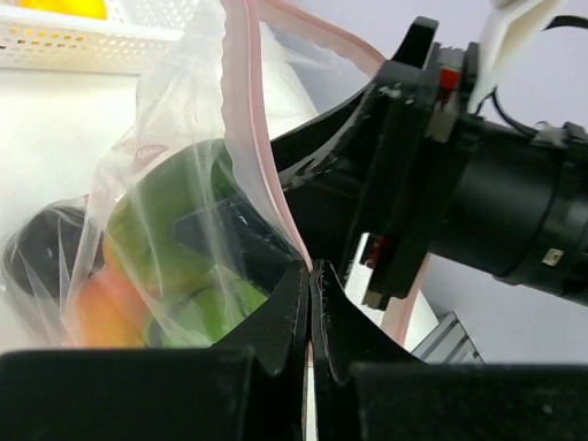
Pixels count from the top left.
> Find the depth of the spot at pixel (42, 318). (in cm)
About 33.9 cm from the camera.
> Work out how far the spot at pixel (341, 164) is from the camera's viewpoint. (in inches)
Maybe 5.7 in.
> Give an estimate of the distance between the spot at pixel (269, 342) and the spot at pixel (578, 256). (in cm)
12.2 cm
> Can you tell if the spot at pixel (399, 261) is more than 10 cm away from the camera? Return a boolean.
True
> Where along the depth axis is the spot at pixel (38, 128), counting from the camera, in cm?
Approximately 40.9 cm.
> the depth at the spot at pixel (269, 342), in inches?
Close to 3.3 in.
